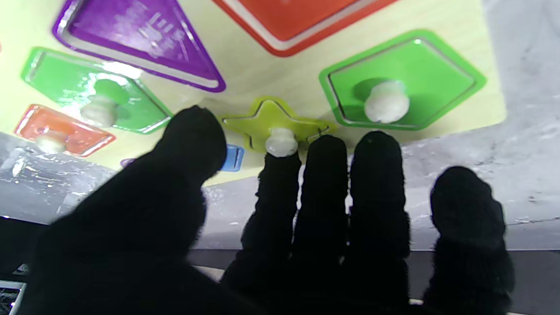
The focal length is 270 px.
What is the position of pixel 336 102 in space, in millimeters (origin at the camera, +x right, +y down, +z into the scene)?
(21, -20, 100)

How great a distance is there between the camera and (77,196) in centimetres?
30.8

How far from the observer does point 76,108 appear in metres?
0.13

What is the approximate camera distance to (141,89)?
0.356ft

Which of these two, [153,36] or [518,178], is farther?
[518,178]

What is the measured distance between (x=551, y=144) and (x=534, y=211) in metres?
0.12

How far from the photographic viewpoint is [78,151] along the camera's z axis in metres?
0.17

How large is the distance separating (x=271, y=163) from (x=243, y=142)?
0.059 feet

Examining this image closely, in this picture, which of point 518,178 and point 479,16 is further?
point 518,178

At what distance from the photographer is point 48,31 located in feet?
0.28

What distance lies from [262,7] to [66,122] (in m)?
0.13

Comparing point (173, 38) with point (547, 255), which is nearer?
point (173, 38)

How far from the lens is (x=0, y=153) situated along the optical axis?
0.21m

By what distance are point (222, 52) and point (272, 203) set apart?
6.6 centimetres

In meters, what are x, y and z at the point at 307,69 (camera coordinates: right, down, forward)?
(0.009, -0.028, 0.087)

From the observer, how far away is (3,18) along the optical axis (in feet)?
0.28

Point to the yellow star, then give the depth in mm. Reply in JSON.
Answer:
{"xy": [274, 125], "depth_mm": 118}

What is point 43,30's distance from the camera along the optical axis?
8.7 centimetres
